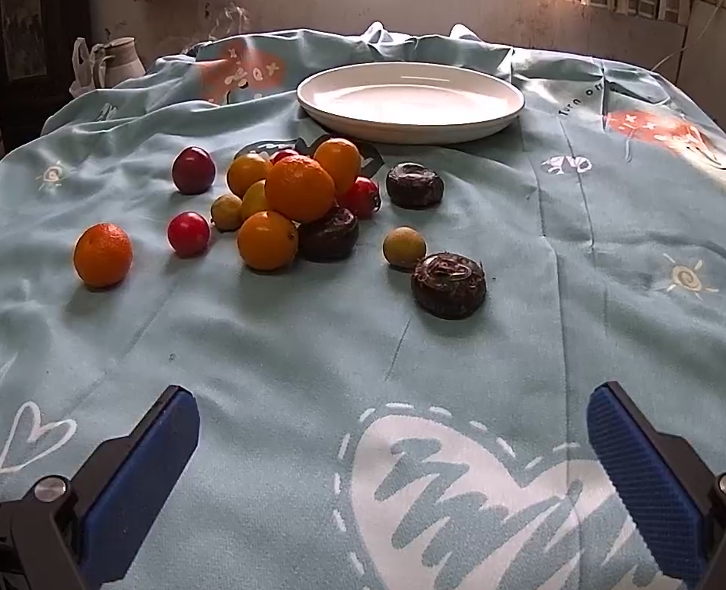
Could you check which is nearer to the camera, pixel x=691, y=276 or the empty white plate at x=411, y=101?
Pixel x=691, y=276.
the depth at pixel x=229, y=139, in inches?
17.9 in.
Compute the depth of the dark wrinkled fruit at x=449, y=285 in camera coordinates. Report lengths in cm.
25.8 cm.
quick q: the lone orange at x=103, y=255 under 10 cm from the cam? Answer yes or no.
No.
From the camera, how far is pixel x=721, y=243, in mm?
290 mm.
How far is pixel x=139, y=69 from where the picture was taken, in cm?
104.3 cm.
